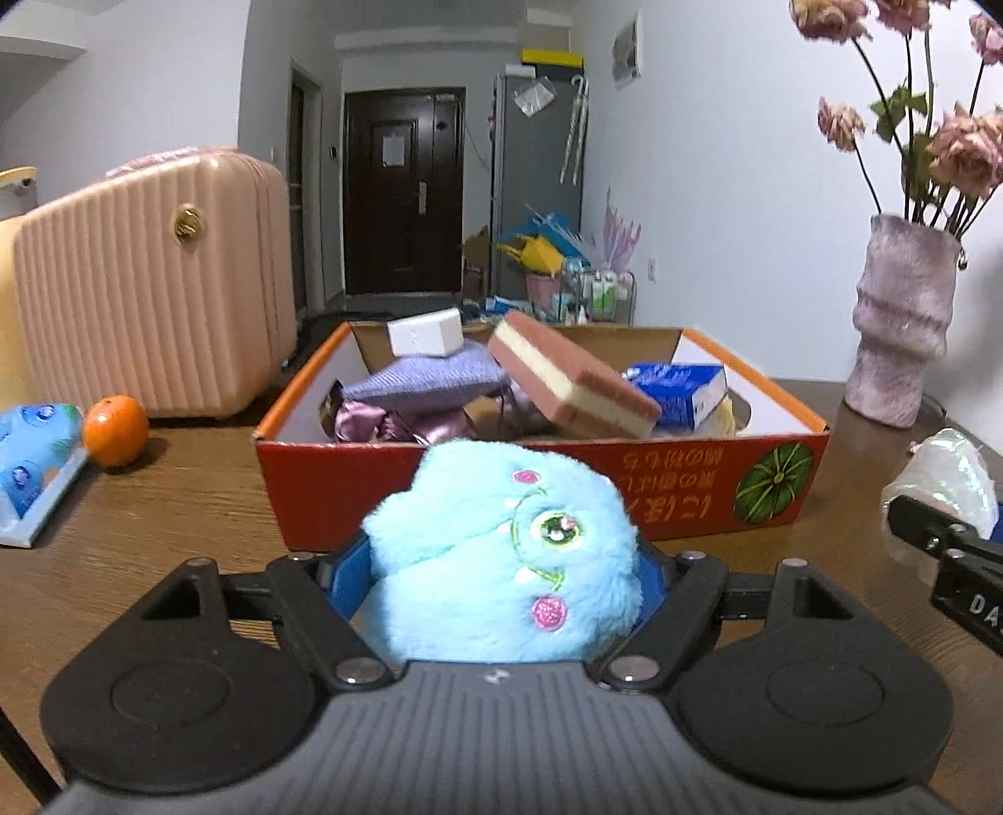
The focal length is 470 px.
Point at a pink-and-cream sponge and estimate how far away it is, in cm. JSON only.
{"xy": [570, 382], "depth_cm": 22.7}
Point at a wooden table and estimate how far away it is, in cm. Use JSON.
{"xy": [187, 501], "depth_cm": 27.0}
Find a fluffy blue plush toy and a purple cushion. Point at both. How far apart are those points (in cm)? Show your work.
Fluffy blue plush toy: pixel (501, 557), depth ≈ 11.5 cm
Purple cushion: pixel (426, 379), depth ≈ 24.9 cm
Offset in the image plane ≈ 6.9 cm
Depth offset = 24.9 - 11.5 = 13.4 cm
Straight-line distance = sqrt(offset in the image plane^2 + depth offset^2) = sqrt(6.9^2 + 13.4^2) = 15.1 cm
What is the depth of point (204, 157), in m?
0.271
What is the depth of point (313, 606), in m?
0.078
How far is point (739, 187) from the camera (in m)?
1.053
